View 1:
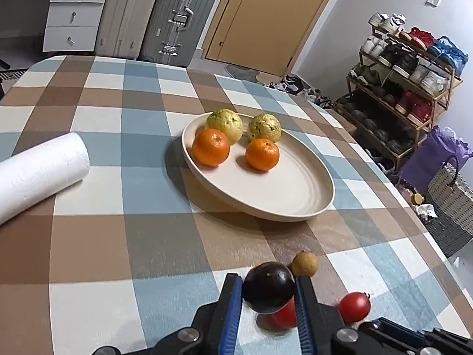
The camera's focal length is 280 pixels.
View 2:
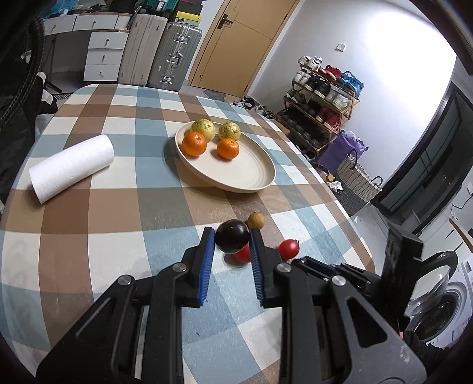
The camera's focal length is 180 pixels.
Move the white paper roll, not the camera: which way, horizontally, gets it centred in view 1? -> Right.
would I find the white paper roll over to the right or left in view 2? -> Left.
